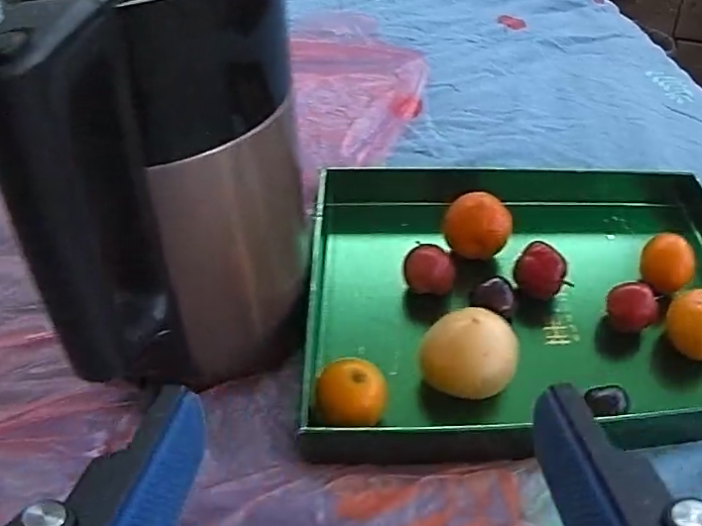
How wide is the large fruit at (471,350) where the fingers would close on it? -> 2.0 in.
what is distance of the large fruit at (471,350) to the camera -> 12.1 in.
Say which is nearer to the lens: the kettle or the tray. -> The kettle.
